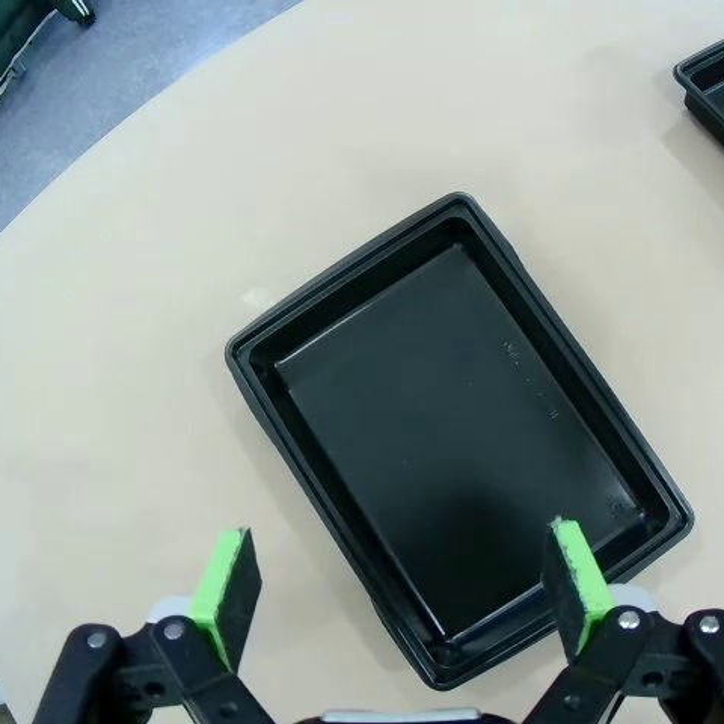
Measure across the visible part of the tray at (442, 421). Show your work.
True size ≈ 13.3 cm
Edge pixels: (328, 526), (583, 351)
Size in pixels = √((583 - 328)² + (526 - 351)²) = 309 px
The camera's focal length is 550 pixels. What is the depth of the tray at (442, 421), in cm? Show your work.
Distance = focal length × true size / size in pixels = 550 × 13.3 / 309 = 23.7 cm
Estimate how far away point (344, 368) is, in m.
0.27
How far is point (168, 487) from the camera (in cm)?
27.1
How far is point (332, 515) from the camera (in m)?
0.23
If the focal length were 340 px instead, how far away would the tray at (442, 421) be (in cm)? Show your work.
Distance = focal length × true size / size in pixels = 340 × 13.3 / 309 = 14.6 cm
